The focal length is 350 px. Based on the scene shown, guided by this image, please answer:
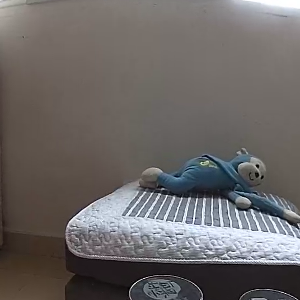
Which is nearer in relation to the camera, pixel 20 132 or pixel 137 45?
pixel 137 45

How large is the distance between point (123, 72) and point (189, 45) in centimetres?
25.5

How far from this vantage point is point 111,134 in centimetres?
128.2

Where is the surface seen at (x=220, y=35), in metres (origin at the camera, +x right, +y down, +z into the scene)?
(0.250, -0.417, 1.185)

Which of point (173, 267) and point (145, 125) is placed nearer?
point (173, 267)

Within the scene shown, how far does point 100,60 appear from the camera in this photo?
4.120 feet

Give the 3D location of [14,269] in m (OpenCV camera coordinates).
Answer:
(-0.540, 0.453, 1.231)

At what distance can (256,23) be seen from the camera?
1.16m

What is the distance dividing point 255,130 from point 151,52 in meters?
0.46

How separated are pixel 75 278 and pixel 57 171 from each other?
24.95 inches

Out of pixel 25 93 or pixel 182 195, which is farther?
pixel 25 93

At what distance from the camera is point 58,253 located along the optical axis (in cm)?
136.0

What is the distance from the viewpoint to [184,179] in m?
0.97

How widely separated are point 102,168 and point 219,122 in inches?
18.31

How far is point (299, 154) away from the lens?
118.8 centimetres

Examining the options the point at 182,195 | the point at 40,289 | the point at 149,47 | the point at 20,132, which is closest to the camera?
the point at 182,195

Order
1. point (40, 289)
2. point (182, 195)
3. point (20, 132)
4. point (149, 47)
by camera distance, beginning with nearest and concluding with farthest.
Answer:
1. point (182, 195)
2. point (40, 289)
3. point (149, 47)
4. point (20, 132)

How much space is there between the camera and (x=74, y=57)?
1.27 m

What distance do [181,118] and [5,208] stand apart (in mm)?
827

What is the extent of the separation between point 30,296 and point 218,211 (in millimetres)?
704

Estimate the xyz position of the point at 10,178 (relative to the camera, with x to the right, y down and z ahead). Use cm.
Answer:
(-58.1, 10.2, 136.7)

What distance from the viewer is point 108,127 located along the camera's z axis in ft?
4.20

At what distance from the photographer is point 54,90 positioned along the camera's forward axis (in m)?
1.29
